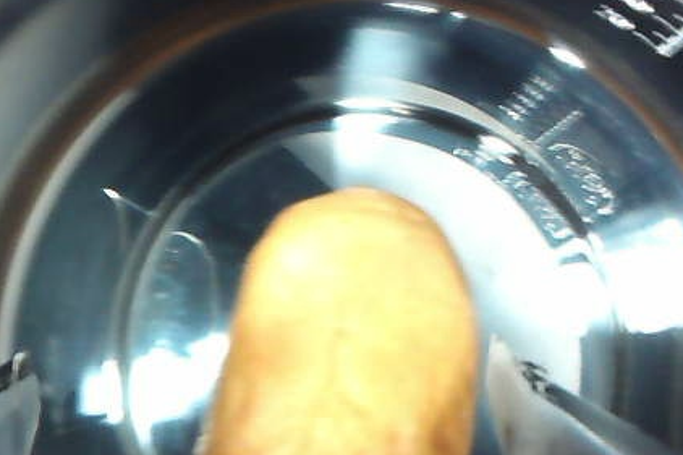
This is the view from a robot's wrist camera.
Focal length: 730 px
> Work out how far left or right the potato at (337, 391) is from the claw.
1.2 cm right
